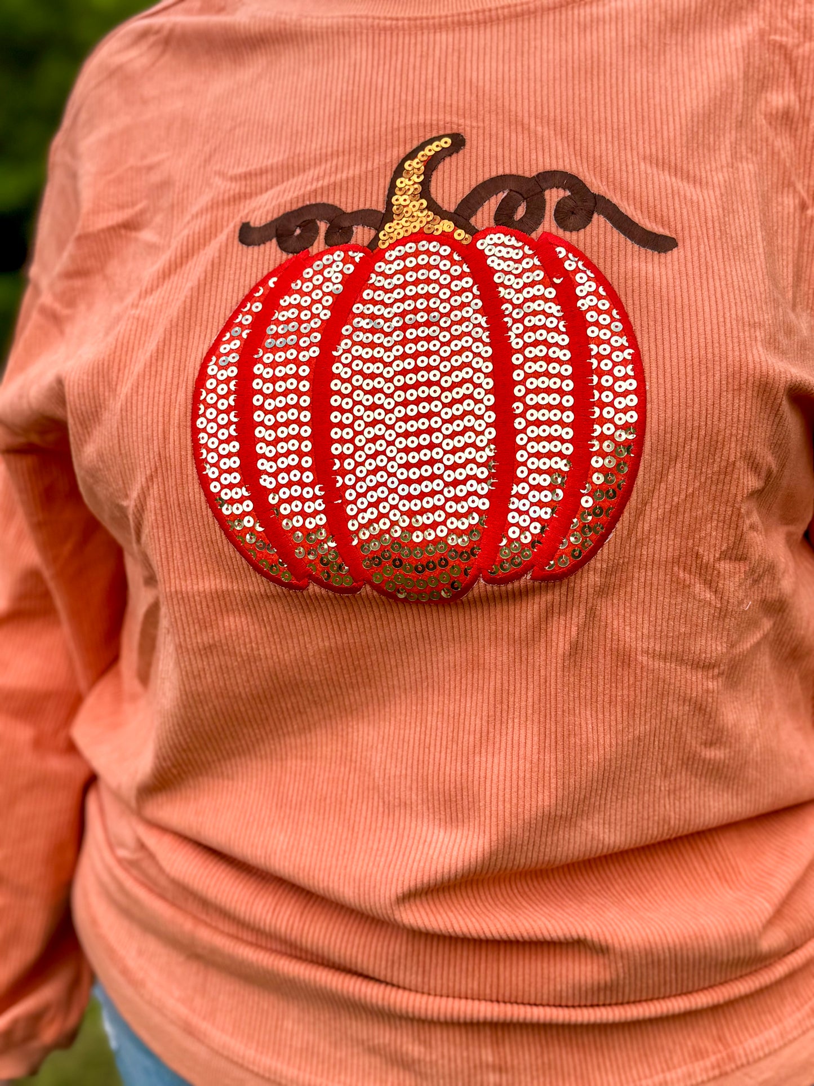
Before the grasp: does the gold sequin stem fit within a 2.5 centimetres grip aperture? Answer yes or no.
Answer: No
